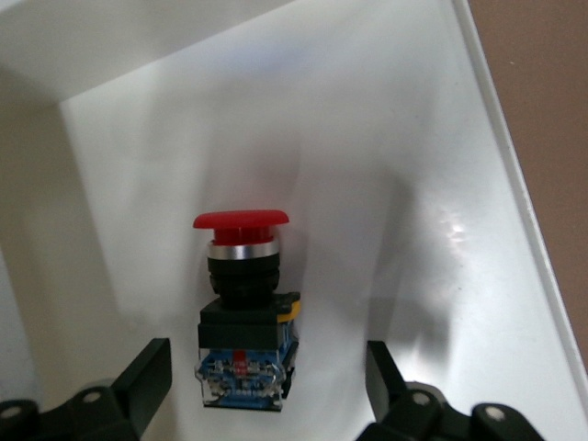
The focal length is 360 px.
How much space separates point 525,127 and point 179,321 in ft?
0.617

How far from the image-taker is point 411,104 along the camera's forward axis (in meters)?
0.151

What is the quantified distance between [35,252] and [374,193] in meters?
0.185

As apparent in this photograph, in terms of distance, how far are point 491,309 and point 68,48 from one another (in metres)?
0.212

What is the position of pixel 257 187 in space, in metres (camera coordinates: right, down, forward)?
(-0.018, -0.016, 0.166)

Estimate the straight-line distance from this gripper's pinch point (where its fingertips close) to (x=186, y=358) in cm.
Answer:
4.7

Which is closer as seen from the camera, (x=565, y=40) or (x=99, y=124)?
(x=565, y=40)

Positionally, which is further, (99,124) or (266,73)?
(99,124)

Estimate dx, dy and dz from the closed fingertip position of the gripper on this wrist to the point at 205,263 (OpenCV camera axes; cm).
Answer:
(-3.3, -4.0, 0.9)

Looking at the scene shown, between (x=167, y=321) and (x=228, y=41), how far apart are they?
140 millimetres

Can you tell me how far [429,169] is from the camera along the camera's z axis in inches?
5.90

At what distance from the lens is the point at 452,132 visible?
14.8 centimetres

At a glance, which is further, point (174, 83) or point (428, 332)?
point (174, 83)

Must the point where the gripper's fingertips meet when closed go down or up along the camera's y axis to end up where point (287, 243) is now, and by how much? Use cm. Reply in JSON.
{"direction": "up", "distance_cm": 5.0}

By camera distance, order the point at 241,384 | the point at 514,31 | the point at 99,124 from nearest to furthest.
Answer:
the point at 241,384 → the point at 514,31 → the point at 99,124

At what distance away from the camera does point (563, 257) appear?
161 mm

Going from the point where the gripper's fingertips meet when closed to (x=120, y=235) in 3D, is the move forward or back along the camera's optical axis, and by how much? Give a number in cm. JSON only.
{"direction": "forward", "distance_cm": 1.9}

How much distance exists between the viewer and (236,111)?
16.8cm

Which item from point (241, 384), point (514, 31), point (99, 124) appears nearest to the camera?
point (241, 384)

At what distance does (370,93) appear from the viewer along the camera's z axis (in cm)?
15.5

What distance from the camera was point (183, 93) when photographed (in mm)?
174

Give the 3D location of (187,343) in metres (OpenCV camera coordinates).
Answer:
(-0.054, 0.060, 0.176)

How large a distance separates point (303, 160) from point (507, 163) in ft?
0.276

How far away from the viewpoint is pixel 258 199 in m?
0.166

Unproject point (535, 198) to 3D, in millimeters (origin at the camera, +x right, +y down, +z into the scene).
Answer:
(109, -11, 161)

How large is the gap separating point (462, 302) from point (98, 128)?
0.641 feet

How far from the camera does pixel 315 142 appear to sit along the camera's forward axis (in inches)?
6.30
